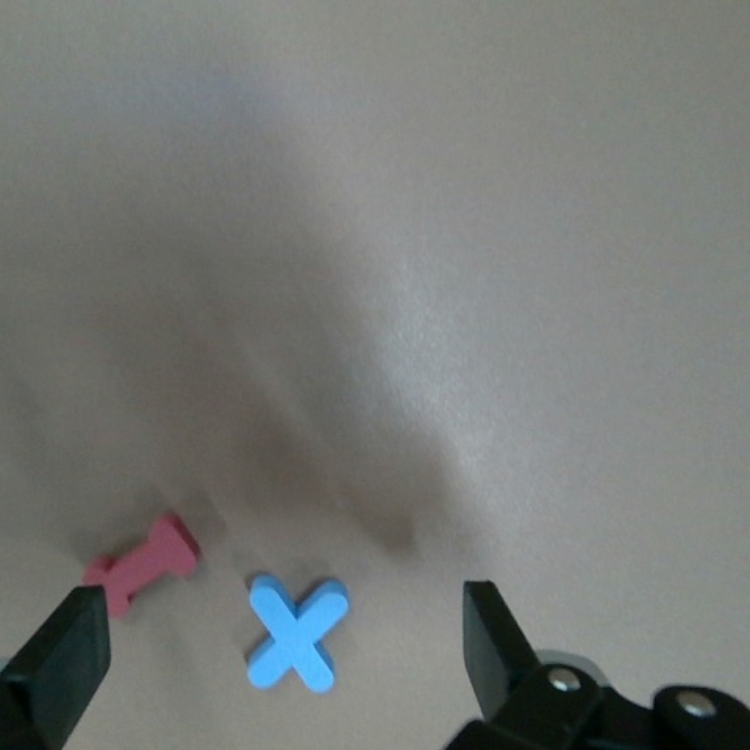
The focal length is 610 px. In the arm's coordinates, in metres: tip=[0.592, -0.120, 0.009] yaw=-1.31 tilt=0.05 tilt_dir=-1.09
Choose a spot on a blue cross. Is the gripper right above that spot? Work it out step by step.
Blue cross: at (292, 632)
Going straight down, the gripper lands at: (287, 571)
Gap right in the picture ≈ 0.002 m
Gap up in the picture ≈ -0.016 m
Picture right, in the arm's axes = (cos(yaw), sin(yaw)) = (cos(-1.31), sin(-1.31)) = (0.258, -0.966)
Picture up, in the arm's axes = (-sin(yaw), cos(yaw)) = (0.966, 0.258)
Move = gap right × picture right + gap up × picture up = 0.002 × (0.258, -0.966) + (-0.016) × (0.966, 0.258) = (-0.015, -0.006) m
Target = tip + move = (0.592, -0.120) + (-0.015, -0.006) = (0.577, -0.126) m
Distance to move = √((-0.015)² + (-0.006)²) = 0.016 m
Lined up (within 0.02 m)? 0.016 < 0.02, so yes
